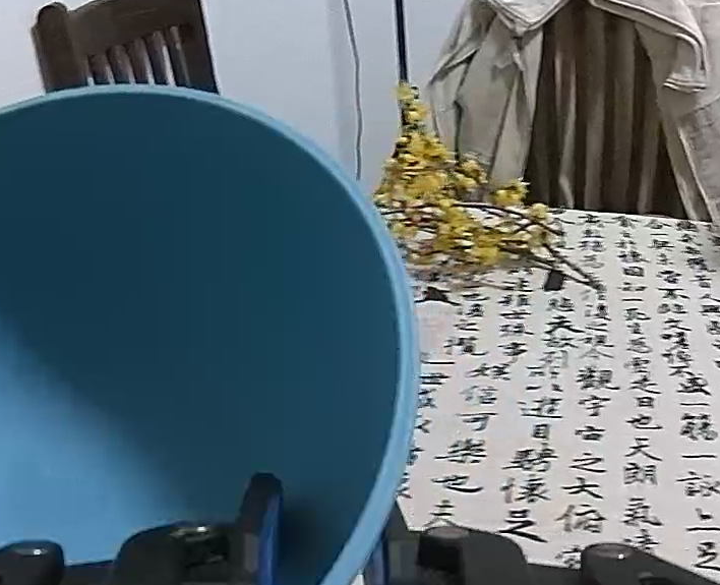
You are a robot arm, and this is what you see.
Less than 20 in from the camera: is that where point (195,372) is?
yes
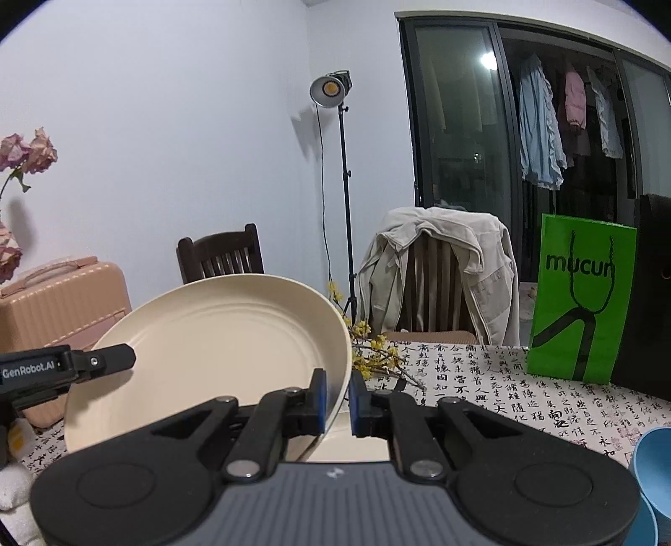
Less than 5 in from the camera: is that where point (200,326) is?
no
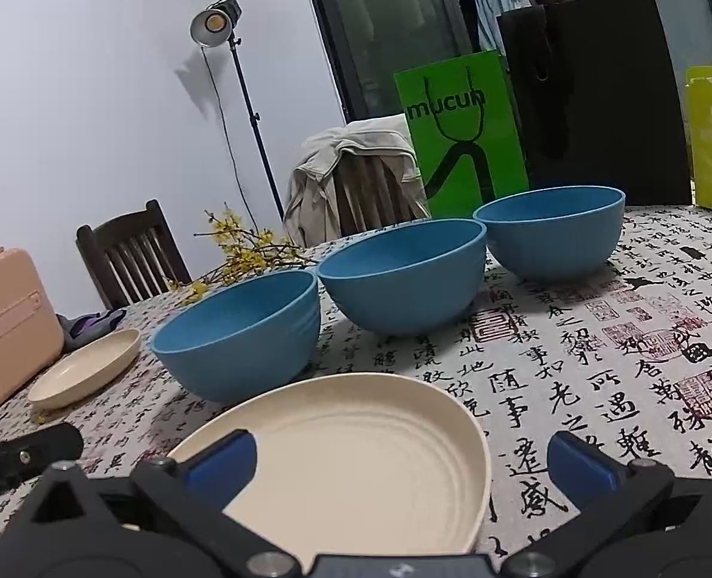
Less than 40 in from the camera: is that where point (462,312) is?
yes
